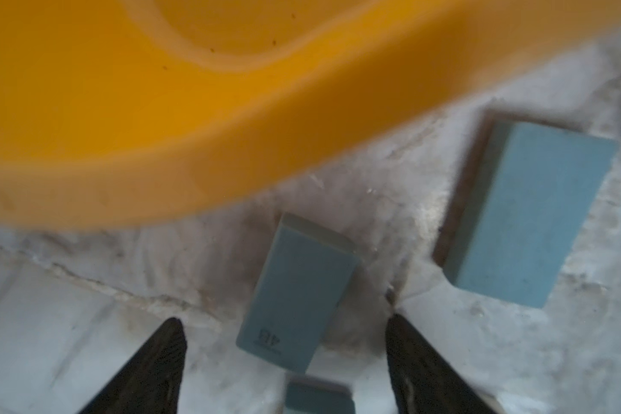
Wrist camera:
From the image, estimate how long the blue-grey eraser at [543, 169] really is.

4.3 cm.

